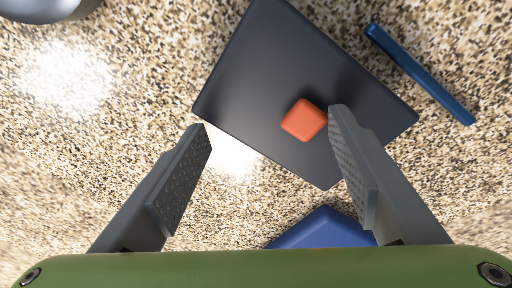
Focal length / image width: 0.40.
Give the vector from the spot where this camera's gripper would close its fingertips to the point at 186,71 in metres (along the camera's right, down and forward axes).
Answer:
(-0.066, -0.050, 0.040)

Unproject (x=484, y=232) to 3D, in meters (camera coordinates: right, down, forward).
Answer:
(0.287, 0.111, 0.273)

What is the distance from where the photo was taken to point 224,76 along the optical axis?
0.135 m

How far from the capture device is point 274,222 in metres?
0.291

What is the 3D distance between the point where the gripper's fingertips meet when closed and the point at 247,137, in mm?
20

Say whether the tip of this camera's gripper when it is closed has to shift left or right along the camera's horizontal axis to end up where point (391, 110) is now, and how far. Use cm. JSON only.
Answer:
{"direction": "right", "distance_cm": 8.1}

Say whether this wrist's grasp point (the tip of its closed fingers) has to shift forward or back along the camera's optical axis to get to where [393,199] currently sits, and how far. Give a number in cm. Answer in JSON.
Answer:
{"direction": "back", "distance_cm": 8.1}

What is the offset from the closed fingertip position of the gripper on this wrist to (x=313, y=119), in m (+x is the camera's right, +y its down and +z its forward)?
(0.029, -0.003, -0.011)

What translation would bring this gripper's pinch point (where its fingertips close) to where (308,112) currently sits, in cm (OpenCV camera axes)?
(2.6, -0.7, -1.3)

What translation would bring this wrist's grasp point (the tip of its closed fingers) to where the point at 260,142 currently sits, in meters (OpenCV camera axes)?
(-0.003, 0.011, 0.015)

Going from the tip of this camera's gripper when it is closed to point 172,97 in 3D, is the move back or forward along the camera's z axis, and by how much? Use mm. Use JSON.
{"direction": "forward", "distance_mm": 54}

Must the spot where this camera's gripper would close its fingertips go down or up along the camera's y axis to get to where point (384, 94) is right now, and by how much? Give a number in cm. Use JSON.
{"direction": "up", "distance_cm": 1.9}

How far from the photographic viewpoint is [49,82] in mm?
200

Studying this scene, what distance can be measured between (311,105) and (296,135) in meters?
0.022

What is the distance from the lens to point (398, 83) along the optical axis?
0.586 ft

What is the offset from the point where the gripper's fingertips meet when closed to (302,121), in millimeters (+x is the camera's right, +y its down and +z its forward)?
(23, -2, -10)

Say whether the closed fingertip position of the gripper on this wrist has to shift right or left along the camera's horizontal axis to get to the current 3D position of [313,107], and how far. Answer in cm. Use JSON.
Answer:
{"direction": "right", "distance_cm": 2.8}

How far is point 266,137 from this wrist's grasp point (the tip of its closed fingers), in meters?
0.014

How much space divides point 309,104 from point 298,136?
0.023 meters

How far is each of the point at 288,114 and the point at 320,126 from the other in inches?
0.86
